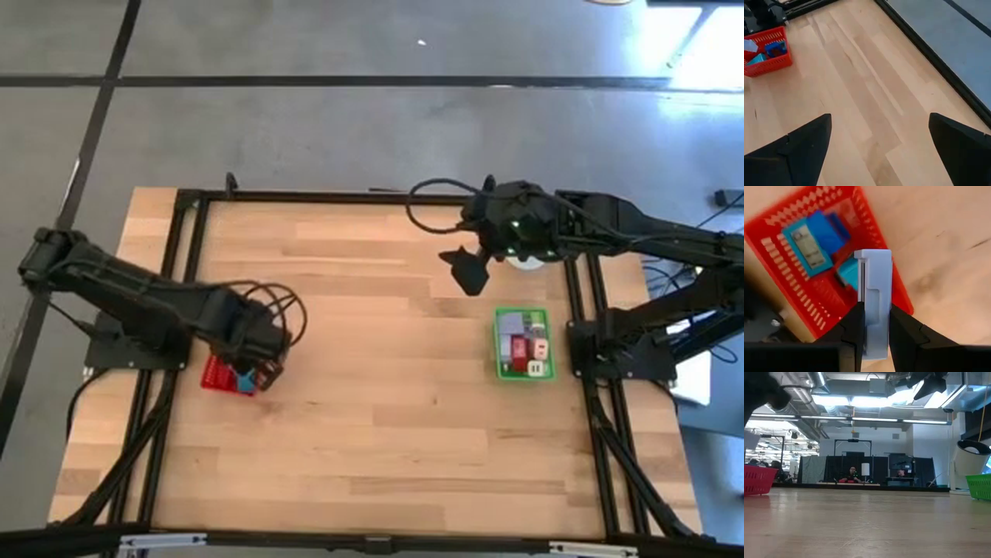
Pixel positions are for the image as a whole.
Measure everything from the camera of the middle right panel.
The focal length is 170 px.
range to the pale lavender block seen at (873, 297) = 0.091 m
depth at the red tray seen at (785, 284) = 0.167 m
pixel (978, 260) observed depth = 0.215 m
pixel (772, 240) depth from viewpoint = 0.169 m
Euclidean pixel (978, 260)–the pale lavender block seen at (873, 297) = 0.187 m
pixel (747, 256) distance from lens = 0.210 m
